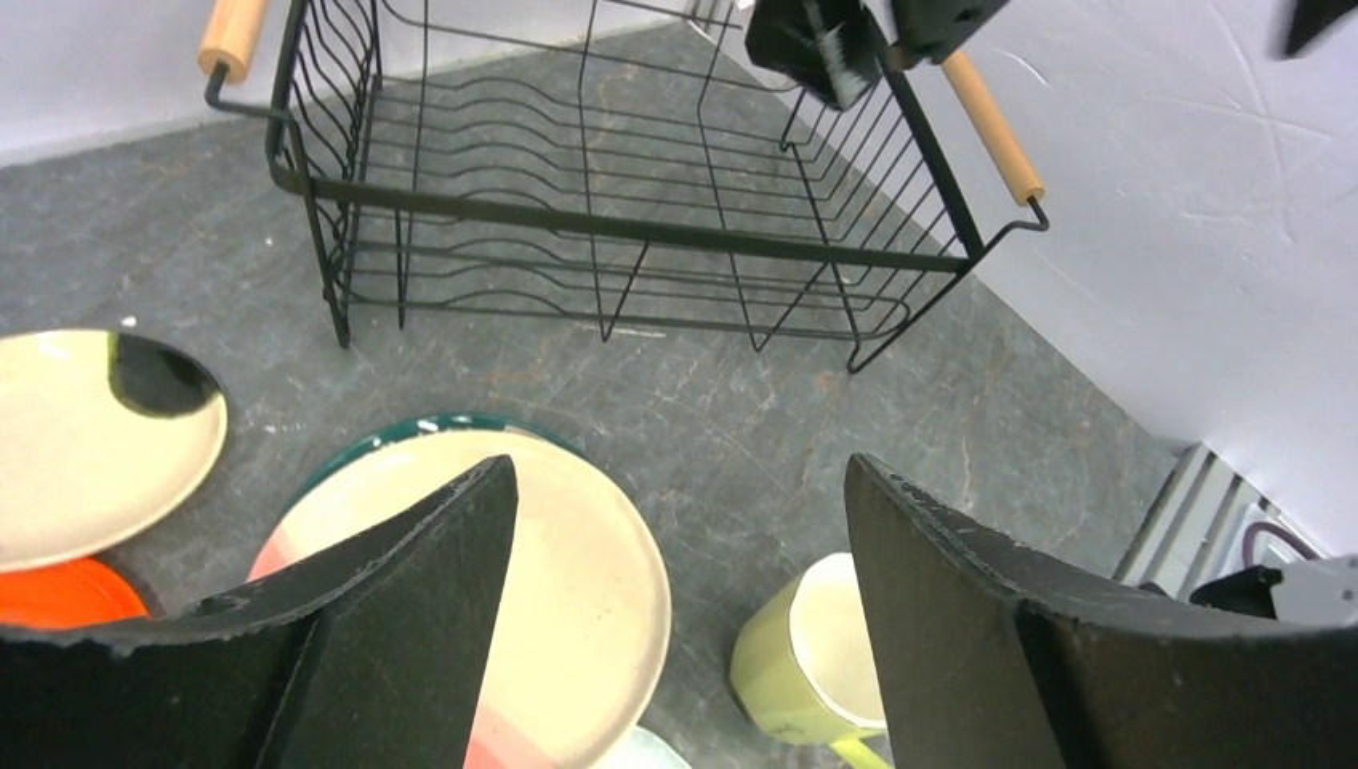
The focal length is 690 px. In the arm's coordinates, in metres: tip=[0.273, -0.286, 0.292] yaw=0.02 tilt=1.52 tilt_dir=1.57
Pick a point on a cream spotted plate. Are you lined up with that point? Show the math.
Cream spotted plate: pixel (96, 441)
Going straight down, the gripper lands at: (544, 704)
Offset right in the image ~ -0.249 m
Offset up in the image ~ 0.123 m
Image right, in the arm's axes = (cos(yaw), sin(yaw)) = (cos(0.02), sin(0.02)) = (1.000, 0.020)
Image up, in the arm's axes = (-sin(yaw), cos(yaw)) = (-0.020, 1.000)
Move = offset right * image right + offset up * image up = -0.249 * (1.000, 0.020) + 0.123 * (-0.020, 1.000) = (-0.251, 0.118) m
New position = tip + move = (0.273, -0.286) + (-0.251, 0.118) = (0.022, -0.168) m
Length of the move = sqrt((-0.251)**2 + 0.118**2) = 0.277 m
Lined up (within 0.02 m)? 0.277 >= 0.02, so no
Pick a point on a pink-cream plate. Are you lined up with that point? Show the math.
Pink-cream plate: pixel (577, 593)
Going straight down, the gripper lands at: (544, 704)
Offset right in the image ~ 0.013 m
Offset up in the image ~ 0.058 m
Image right, in the arm's axes = (cos(yaw), sin(yaw)) = (cos(0.02), sin(0.02)) = (1.000, 0.020)
Image up, in the arm's axes = (-sin(yaw), cos(yaw)) = (-0.020, 1.000)
Move = offset right * image right + offset up * image up = 0.013 * (1.000, 0.020) + 0.058 * (-0.020, 1.000) = (0.012, 0.058) m
New position = tip + move = (0.273, -0.286) + (0.012, 0.058) = (0.285, -0.228) m
Length of the move = sqrt(0.012**2 + 0.058**2) = 0.059 m
Lined up (within 0.02 m)? 0.059 >= 0.02, so no
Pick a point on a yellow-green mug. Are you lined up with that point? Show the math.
Yellow-green mug: pixel (817, 641)
Going straight down, the gripper lands at: (544, 704)
Offset right in the image ~ 0.125 m
Offset up in the image ~ 0.025 m
Image right, in the arm's axes = (cos(yaw), sin(yaw)) = (cos(0.02), sin(0.02)) = (1.000, 0.020)
Image up, in the arm's axes = (-sin(yaw), cos(yaw)) = (-0.020, 1.000)
Move = offset right * image right + offset up * image up = 0.125 * (1.000, 0.020) + 0.025 * (-0.020, 1.000) = (0.124, 0.028) m
New position = tip + move = (0.273, -0.286) + (0.124, 0.028) = (0.397, -0.258) m
Length of the move = sqrt(0.124**2 + 0.028**2) = 0.127 m
Lined up (within 0.02 m)? 0.127 >= 0.02, so no
